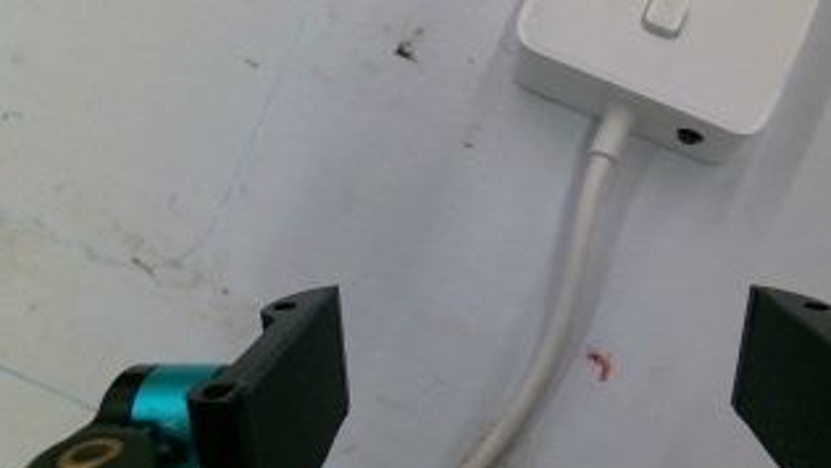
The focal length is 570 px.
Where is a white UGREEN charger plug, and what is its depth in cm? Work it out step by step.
Pixel: (687, 59)
Endpoints: (519, 81), (784, 81)
Span in the image = 784 - 519 = 265 px
Physical span ≈ 8.6 cm
Distance from the camera = focal length * physical span / span in the image = 570 * 8.6 / 265 = 18.5 cm
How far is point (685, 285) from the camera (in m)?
0.204
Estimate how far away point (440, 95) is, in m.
0.210
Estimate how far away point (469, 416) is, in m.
0.205
